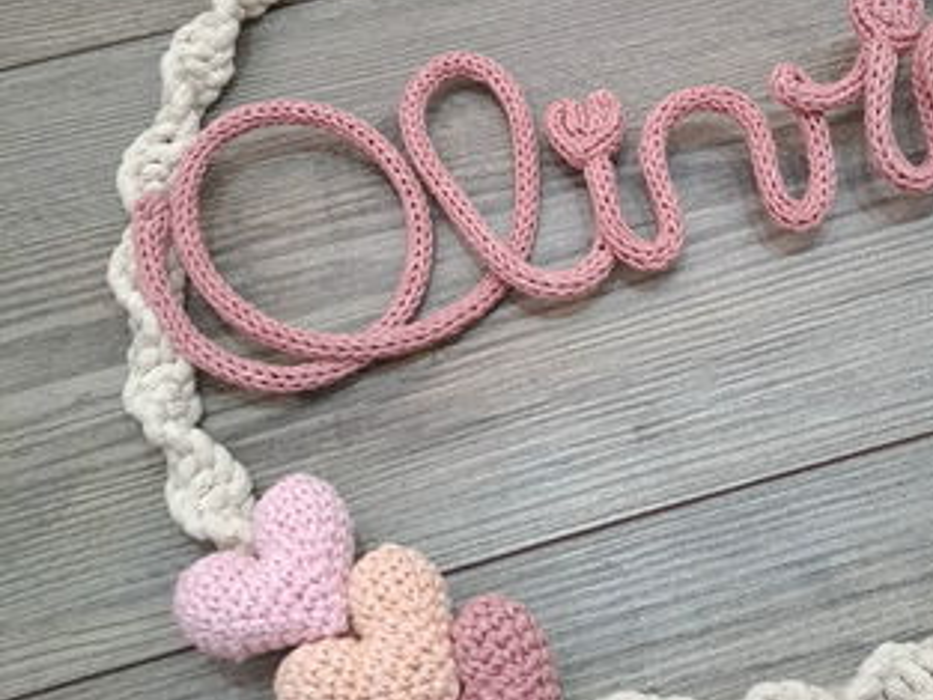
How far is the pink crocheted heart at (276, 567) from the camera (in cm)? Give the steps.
Edge pixels: (283, 478), (283, 651)
Real size ~ 4.3 cm
Size in the image = 651 - 478 = 173 px
Focal length ~ 1150 px
Depth = focal length * real size / size in the image = 1150 * 4.3 / 173 = 28.6 cm
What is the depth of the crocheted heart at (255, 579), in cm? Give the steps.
Edge pixels: (283, 478), (283, 651)
Real size ~ 4.3 cm
Size in the image = 651 - 478 = 173 px
Depth = focal length * real size / size in the image = 1150 * 4.3 / 173 = 28.6 cm
